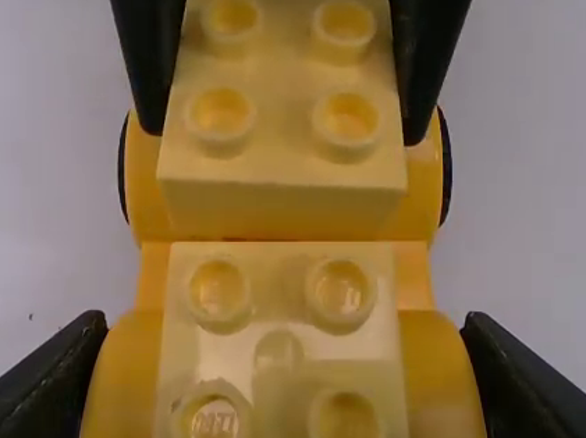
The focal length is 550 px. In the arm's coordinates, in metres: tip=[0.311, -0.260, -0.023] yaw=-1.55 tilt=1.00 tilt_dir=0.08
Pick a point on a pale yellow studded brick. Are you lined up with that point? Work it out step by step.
Pale yellow studded brick: at (279, 316)
Where the gripper would land, going straight down: (279, 344)
Offset right in the picture ≈ 0.002 m
Offset up in the picture ≈ -0.001 m
Picture right, in the arm's axes = (cos(yaw), sin(yaw)) = (cos(-1.55), sin(-1.55)) = (0.021, -1.000)
Picture up, in the arm's axes = (-sin(yaw), cos(yaw)) = (1.000, 0.021)
Move = offset right × picture right + offset up × picture up = 0.002 × (0.021, -1.000) + (-0.001) × (1.000, 0.021) = (-0.001, -0.002) m
New position = tip + move = (0.311, -0.260) + (-0.001, -0.002) = (0.310, -0.262) m
Length of the move = √((-0.001)² + (-0.002)²) = 0.002 m
Lined up (within 0.02 m)? 0.002 < 0.02, so yes
